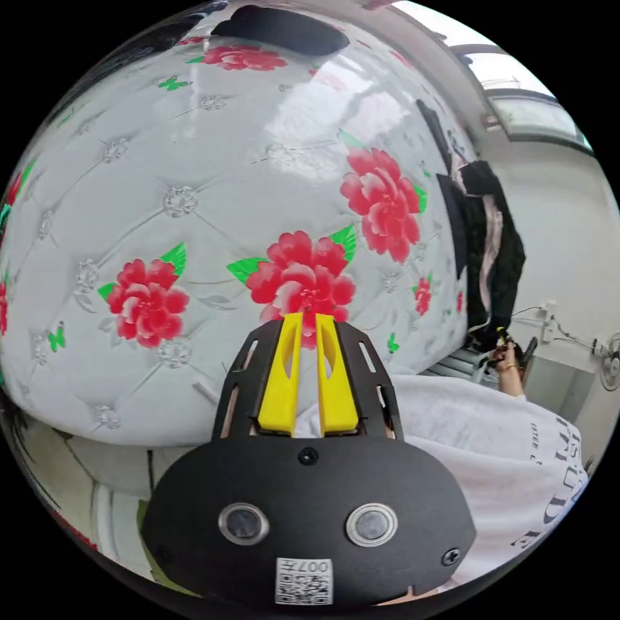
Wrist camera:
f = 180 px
Can you estimate how far pixel x=194, y=431 is from pixel x=298, y=159? Measure in m.
approx 0.372 meters
Is pixel x=254, y=391 nearer the camera than pixel x=194, y=431, or is it the reverse?
Pixel x=254, y=391, it seems.
Estimate the distance that separates pixel x=170, y=411 and pixel x=279, y=221. Measure in m.
My estimate is 0.256 meters.
Depth check: which is nearer the camera, pixel x=298, y=159 or pixel x=170, y=411?
Pixel x=170, y=411 is nearer.
Along the viewing direction, how far away is pixel x=279, y=221? Measure in m.
Its depth is about 0.194 meters.
